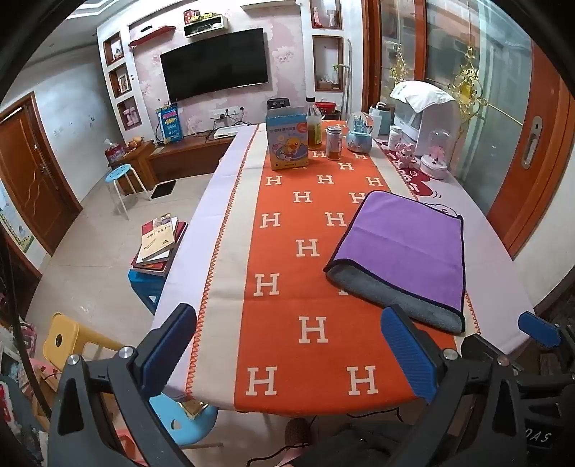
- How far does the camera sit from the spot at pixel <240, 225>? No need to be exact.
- It's about 51 centimetres away.
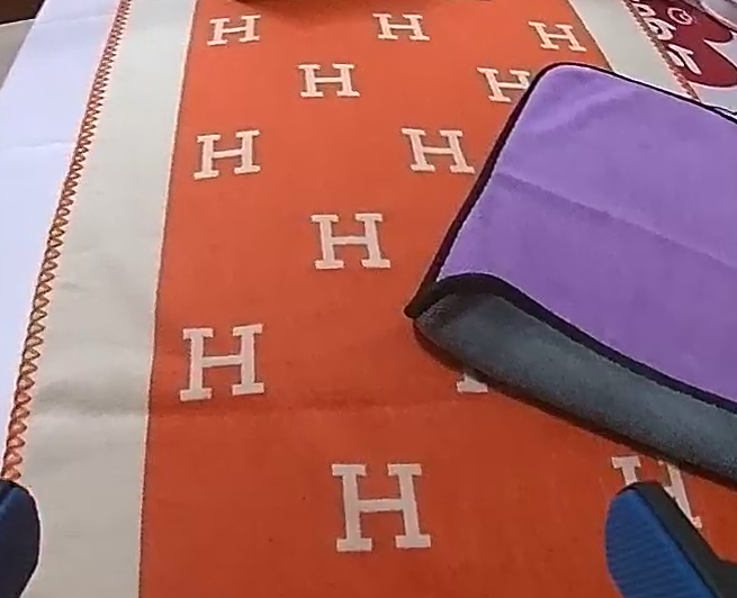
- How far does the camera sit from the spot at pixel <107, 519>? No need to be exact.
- It's about 32 centimetres away.
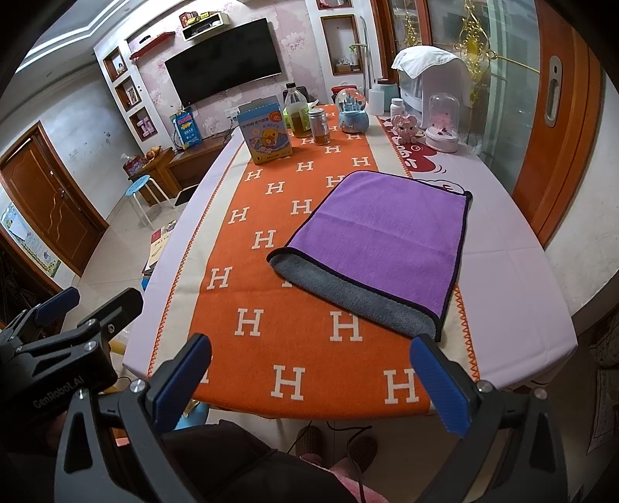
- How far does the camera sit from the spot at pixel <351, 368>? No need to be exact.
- It's about 29 centimetres away.
